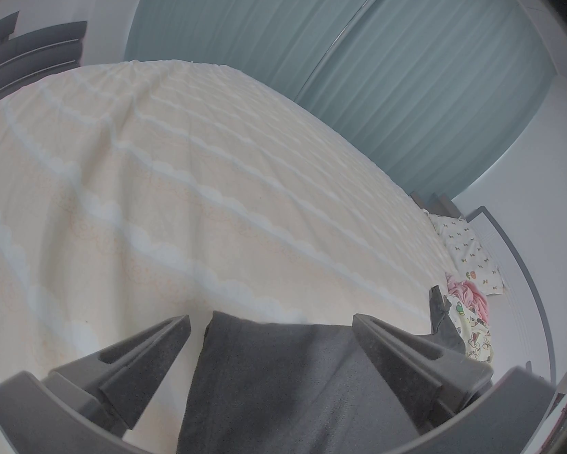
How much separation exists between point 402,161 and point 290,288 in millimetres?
1623

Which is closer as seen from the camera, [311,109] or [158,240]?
[158,240]

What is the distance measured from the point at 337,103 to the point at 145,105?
1289 millimetres

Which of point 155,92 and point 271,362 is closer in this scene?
point 271,362

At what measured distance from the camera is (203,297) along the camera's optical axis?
109 millimetres

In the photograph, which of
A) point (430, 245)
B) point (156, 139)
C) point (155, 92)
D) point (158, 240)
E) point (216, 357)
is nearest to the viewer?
point (216, 357)

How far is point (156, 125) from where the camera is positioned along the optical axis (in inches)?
7.40

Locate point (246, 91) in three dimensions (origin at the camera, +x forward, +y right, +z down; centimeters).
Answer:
(52.3, -12.0, -47.4)

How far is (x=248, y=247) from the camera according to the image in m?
0.155

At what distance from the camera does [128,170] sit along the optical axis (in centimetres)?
12.7

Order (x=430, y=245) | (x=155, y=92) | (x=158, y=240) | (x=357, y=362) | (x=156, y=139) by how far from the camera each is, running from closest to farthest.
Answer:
(x=158, y=240), (x=357, y=362), (x=156, y=139), (x=155, y=92), (x=430, y=245)

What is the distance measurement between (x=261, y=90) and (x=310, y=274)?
0.791 m

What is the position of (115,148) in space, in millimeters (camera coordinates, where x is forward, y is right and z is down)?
(130, -174, -85)

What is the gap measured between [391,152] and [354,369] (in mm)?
1572

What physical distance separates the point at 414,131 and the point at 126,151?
5.475ft

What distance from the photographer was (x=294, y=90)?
3.548ft

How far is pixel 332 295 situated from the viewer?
178 mm

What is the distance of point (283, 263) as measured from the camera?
167 millimetres

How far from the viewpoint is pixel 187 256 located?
0.118 meters

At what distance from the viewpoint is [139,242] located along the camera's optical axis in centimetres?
10.2

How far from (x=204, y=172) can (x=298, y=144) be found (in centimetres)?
28.3

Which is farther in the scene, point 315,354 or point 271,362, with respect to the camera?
point 315,354

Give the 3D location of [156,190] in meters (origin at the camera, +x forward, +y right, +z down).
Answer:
(0.134, -0.112, -0.034)
